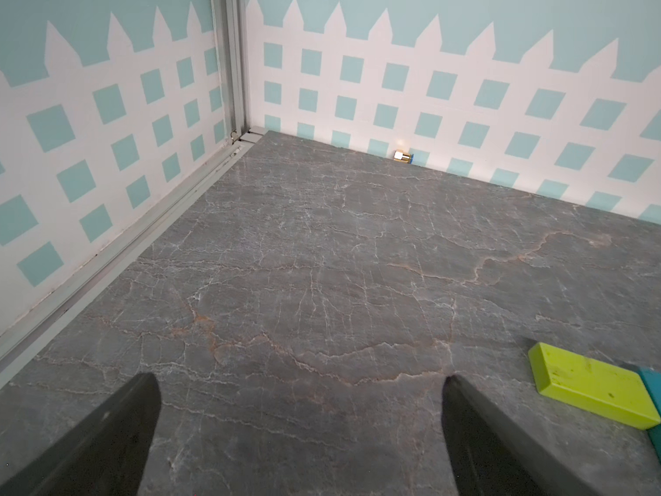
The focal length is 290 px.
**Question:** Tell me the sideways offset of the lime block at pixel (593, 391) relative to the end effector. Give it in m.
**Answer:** right 0.188 m

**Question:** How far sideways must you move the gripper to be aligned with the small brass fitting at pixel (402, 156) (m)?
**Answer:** right 0.156 m

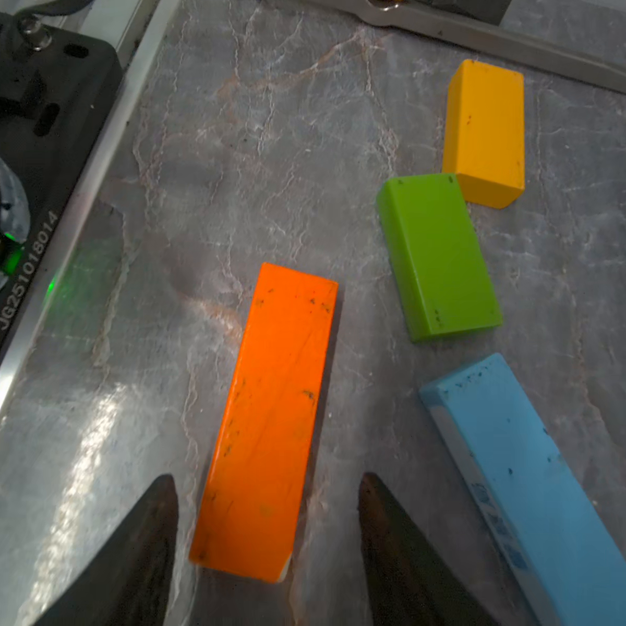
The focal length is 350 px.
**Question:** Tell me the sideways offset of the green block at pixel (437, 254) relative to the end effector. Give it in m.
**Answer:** right 0.063 m

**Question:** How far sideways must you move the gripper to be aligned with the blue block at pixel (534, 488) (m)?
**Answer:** right 0.085 m

